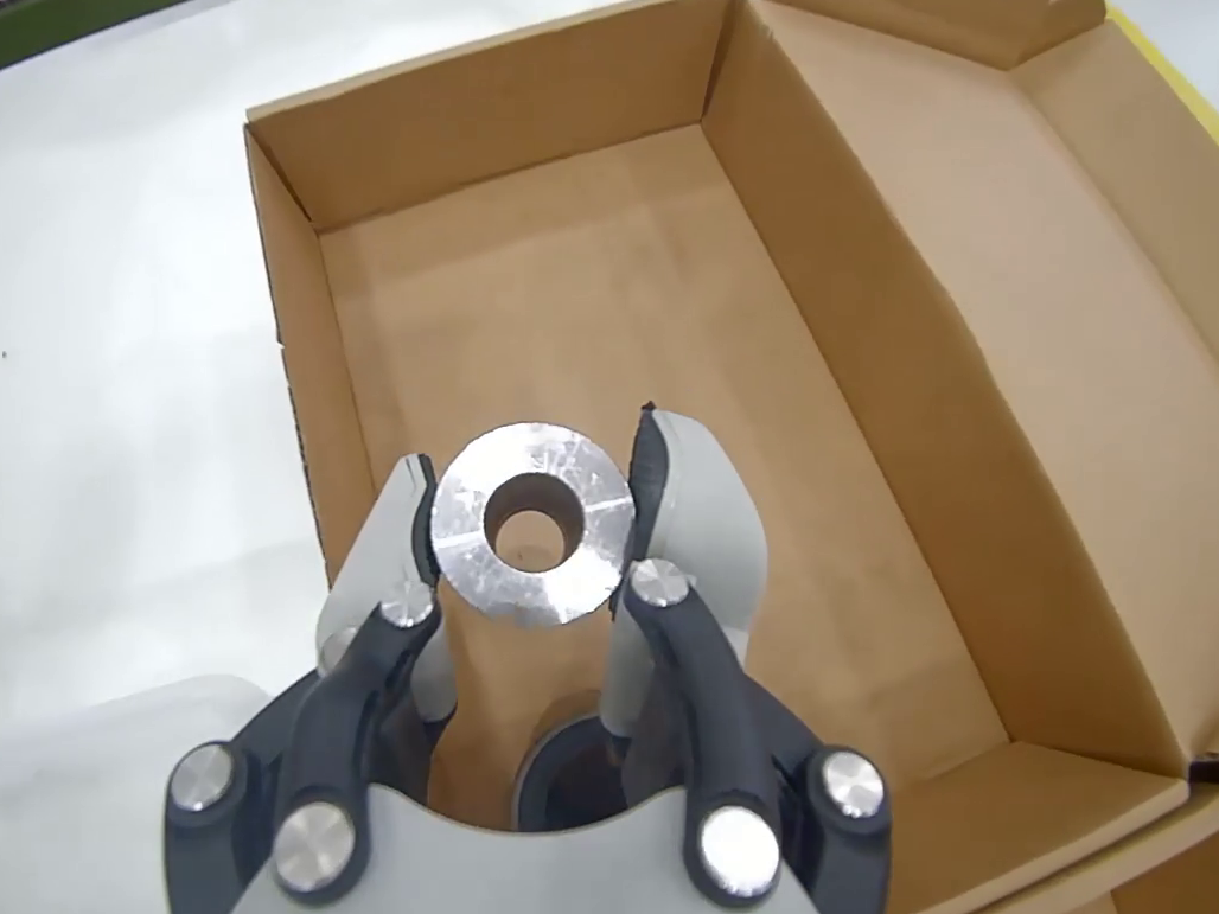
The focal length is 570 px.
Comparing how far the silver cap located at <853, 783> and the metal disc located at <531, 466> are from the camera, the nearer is the silver cap.
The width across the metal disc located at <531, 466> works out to 1.5 inches.
